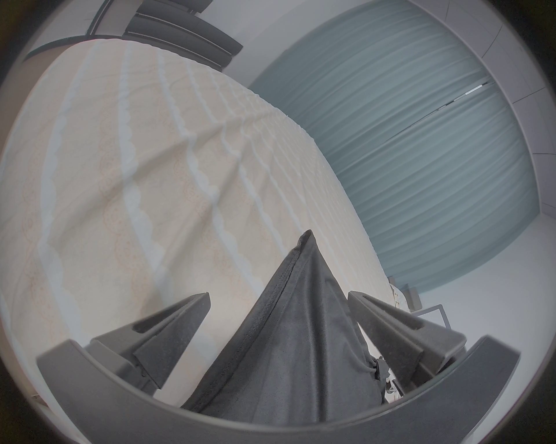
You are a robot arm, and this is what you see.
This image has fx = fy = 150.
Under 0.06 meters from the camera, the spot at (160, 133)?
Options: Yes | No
No

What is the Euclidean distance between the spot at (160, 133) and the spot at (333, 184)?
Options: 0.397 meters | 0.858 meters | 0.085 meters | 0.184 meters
0.858 meters

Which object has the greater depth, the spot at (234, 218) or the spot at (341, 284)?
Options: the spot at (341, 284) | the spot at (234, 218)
the spot at (341, 284)

